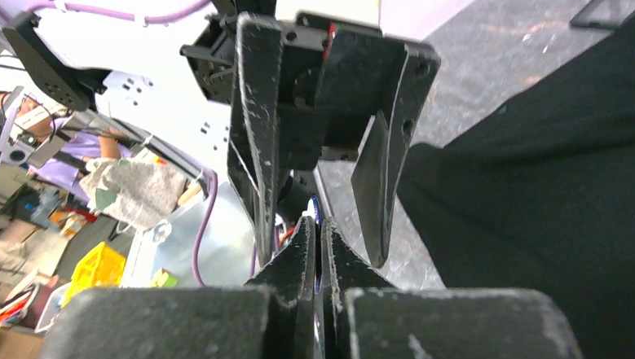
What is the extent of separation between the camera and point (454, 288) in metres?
0.363

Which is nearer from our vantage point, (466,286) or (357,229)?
(466,286)

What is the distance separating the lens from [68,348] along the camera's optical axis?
1.23 inches

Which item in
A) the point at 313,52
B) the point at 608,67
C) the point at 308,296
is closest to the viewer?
the point at 308,296

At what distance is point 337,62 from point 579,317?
0.289 m

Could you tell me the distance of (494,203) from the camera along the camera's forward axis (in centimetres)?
38.9

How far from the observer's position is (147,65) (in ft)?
1.142

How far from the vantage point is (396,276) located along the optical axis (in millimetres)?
418

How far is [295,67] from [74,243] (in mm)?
4830

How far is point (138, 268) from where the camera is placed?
82.8 cm

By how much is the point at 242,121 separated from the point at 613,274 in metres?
0.325

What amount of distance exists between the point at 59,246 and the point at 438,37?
4.918 m

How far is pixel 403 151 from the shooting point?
20.0 centimetres

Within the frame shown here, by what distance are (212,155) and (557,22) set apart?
51.8cm

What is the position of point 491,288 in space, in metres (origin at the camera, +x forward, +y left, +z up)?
(0.340, -0.172, -0.107)

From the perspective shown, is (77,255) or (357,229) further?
(77,255)

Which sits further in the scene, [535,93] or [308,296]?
[535,93]

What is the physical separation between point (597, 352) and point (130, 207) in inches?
34.90

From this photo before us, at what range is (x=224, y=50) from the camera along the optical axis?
0.302m

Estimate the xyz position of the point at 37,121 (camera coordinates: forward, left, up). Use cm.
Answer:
(72.0, 56.7, 11.7)

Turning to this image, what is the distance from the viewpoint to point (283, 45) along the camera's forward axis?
0.576 ft

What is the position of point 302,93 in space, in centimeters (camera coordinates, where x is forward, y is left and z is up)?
(20.2, 0.9, 4.9)

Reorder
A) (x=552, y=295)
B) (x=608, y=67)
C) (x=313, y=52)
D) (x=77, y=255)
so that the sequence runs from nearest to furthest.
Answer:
1. (x=313, y=52)
2. (x=552, y=295)
3. (x=608, y=67)
4. (x=77, y=255)
